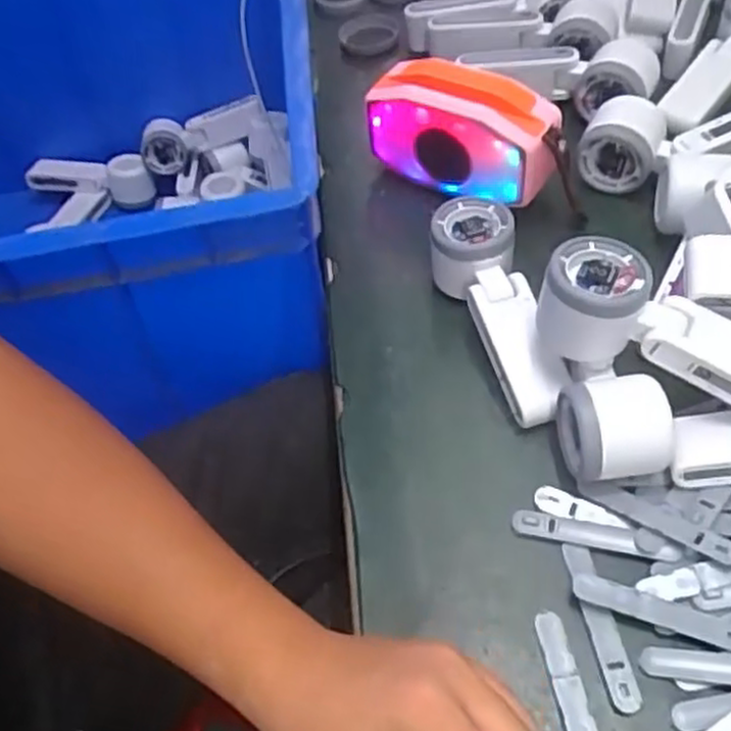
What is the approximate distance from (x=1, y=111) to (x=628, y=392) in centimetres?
84.6

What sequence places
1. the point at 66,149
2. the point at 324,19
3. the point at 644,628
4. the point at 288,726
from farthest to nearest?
the point at 66,149 → the point at 324,19 → the point at 644,628 → the point at 288,726

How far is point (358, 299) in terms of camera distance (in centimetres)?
56.5

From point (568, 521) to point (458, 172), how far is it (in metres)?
0.28

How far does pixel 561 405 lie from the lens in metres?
0.46

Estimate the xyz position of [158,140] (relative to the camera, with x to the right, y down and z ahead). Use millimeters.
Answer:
(-264, -288, 970)

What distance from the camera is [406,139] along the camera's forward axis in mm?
588

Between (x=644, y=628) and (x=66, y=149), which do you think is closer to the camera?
(x=644, y=628)

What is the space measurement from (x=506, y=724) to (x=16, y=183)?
924 mm

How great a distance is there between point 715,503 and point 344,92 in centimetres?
46.0

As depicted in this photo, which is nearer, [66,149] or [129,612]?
[129,612]

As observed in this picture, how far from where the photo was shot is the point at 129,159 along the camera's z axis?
98.7cm

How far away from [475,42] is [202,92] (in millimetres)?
389

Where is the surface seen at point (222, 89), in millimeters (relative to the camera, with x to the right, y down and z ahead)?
(-176, -339, 931)

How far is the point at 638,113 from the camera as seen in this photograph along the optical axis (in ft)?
1.91

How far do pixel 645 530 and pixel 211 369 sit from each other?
351 mm

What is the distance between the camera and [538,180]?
56.5 cm

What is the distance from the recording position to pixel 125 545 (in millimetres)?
365

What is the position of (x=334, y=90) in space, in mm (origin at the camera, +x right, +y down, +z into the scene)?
(-28, -248, 684)

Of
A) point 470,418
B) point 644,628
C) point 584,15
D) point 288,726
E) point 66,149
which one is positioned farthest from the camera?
point 66,149

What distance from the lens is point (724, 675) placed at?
395 millimetres

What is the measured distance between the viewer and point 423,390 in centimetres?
52.0

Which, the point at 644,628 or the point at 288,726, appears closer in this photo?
the point at 288,726
